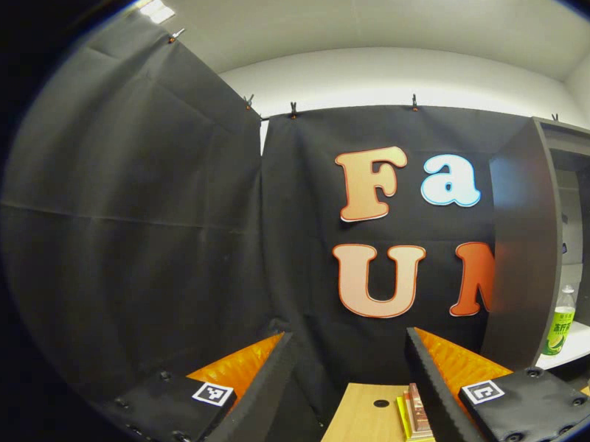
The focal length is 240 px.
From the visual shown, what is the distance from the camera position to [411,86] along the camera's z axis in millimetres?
1312

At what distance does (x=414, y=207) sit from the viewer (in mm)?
769

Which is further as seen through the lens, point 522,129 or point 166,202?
point 166,202

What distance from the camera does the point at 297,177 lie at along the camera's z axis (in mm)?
1006

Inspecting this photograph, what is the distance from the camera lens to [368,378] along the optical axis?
0.743 meters

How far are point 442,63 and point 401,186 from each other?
159.8cm

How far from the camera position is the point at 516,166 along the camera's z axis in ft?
1.182

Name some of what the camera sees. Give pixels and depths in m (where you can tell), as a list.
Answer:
- worktop [372, 437]
- cabinet [528, 239]: 0.320 m

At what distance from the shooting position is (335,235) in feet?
2.899

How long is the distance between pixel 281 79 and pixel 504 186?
1.972 meters

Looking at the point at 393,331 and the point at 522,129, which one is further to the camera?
the point at 393,331

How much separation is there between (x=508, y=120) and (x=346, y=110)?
2.668 ft

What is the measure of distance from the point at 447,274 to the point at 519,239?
0.347 m

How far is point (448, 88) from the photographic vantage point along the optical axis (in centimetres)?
120.4

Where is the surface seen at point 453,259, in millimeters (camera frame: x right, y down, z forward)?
(535, 153, 665)

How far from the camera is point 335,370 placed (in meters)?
0.828

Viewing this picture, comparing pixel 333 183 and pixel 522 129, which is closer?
pixel 522 129

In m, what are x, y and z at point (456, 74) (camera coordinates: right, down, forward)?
(1.166, -1.368, 1.192)
